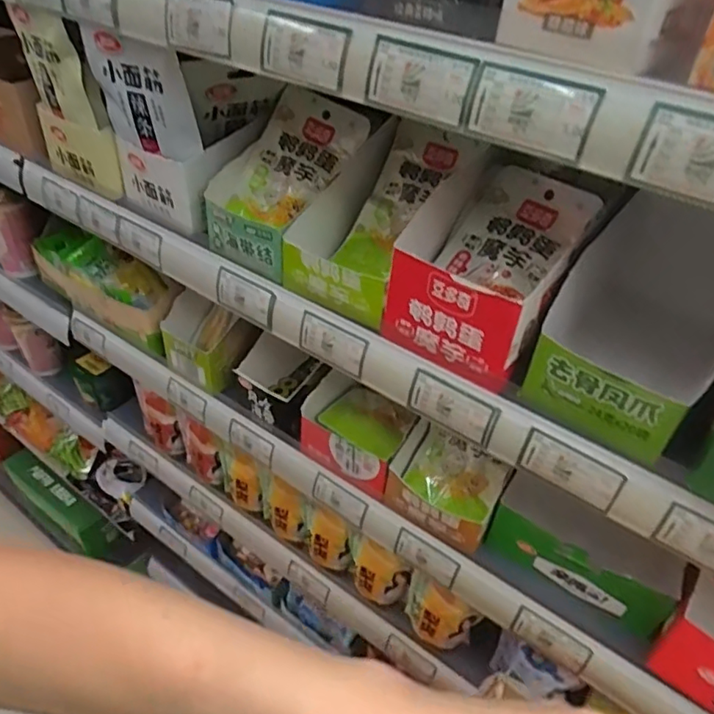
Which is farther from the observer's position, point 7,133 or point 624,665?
point 7,133

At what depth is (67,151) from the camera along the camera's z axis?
557 mm

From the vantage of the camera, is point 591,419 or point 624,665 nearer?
point 591,419

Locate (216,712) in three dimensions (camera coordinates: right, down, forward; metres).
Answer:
(-0.052, 0.131, 0.217)

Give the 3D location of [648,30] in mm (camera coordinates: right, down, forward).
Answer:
(131, -147, 264)

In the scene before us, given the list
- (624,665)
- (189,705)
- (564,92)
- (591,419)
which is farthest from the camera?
(624,665)

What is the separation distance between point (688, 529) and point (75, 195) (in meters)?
0.598

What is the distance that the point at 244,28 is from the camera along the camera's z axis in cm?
38.7

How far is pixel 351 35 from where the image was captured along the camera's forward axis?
0.341 m

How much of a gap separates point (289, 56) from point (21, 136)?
42.8 cm

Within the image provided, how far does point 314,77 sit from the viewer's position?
0.358m

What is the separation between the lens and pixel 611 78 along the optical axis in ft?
0.898

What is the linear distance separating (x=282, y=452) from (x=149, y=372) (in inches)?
7.98

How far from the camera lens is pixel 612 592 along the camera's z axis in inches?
18.44

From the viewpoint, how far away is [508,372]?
39.1 centimetres

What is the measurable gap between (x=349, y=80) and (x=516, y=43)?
9.7 cm

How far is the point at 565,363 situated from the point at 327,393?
0.286 m

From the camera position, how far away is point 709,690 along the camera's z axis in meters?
0.410

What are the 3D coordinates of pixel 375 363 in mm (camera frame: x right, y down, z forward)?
(14, 5, 447)

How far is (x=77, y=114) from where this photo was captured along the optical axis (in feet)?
1.721

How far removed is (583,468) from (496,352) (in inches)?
3.56

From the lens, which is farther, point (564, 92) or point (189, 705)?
point (564, 92)

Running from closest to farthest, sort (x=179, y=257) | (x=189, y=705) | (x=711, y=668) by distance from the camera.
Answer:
(x=189, y=705)
(x=711, y=668)
(x=179, y=257)
